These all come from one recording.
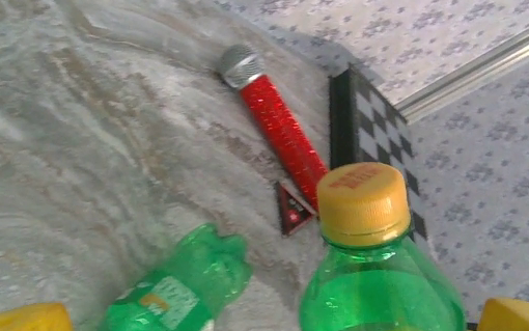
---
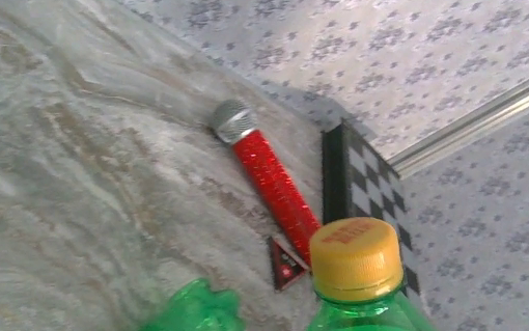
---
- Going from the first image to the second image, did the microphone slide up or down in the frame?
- down
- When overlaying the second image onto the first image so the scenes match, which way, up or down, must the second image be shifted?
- up
